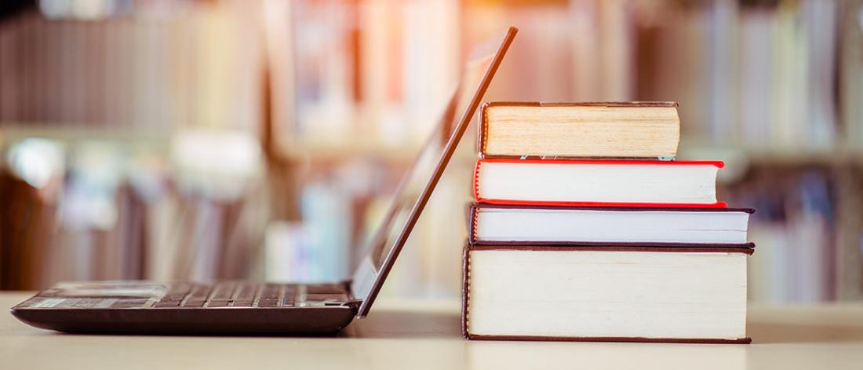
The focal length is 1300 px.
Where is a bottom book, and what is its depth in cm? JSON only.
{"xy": [604, 294], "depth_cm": 85.0}
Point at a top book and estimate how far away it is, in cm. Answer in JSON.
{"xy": [579, 130], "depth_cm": 85.7}
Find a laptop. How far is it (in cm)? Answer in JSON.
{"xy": [274, 297], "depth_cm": 90.6}
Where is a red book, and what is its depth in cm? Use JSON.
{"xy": [596, 183], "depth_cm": 85.4}
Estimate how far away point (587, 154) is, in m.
0.860
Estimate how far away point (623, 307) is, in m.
0.853
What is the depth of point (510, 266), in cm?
84.8
